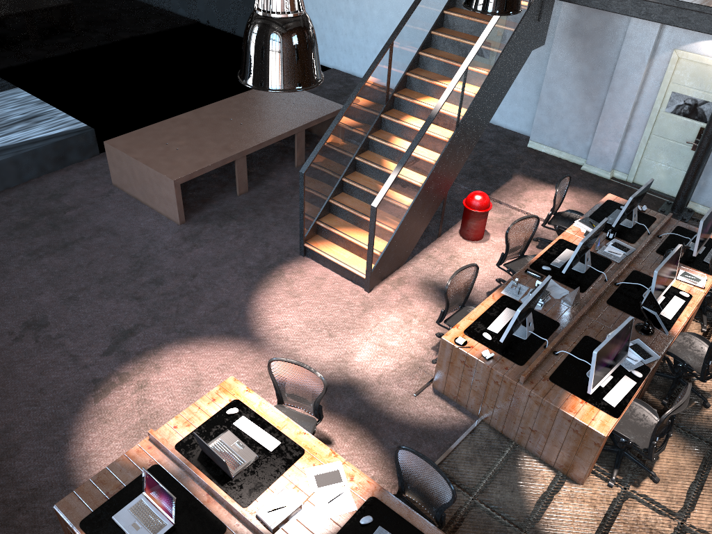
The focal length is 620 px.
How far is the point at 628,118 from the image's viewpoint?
10.00m

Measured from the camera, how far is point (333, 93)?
13003 millimetres

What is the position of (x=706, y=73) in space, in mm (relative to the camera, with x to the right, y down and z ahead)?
(5184, -2862, 9112)

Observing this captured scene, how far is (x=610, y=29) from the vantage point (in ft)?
31.8

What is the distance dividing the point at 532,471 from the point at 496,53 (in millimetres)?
5085

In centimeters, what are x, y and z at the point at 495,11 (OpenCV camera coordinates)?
(102, -188, 453)

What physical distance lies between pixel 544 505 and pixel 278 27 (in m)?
4.73

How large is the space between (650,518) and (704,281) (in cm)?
298

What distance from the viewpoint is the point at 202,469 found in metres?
4.84

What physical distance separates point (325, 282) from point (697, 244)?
4517 millimetres

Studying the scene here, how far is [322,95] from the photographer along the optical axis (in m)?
12.9

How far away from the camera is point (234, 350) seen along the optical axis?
22.6 feet

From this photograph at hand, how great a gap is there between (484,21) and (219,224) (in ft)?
15.1

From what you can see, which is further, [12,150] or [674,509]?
[12,150]

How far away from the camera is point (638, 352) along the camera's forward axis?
613 centimetres

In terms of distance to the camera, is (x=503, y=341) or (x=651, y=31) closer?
(x=503, y=341)

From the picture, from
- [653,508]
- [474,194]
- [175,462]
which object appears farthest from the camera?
[474,194]

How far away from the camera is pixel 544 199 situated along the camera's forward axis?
9.94m

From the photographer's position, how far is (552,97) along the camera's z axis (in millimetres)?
10795

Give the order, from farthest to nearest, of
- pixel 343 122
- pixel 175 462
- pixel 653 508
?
1. pixel 343 122
2. pixel 653 508
3. pixel 175 462

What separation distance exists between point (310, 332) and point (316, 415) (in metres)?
1.72

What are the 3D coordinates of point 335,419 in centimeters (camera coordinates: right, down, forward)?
(-21, 154, 622)

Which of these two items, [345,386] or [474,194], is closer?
[345,386]
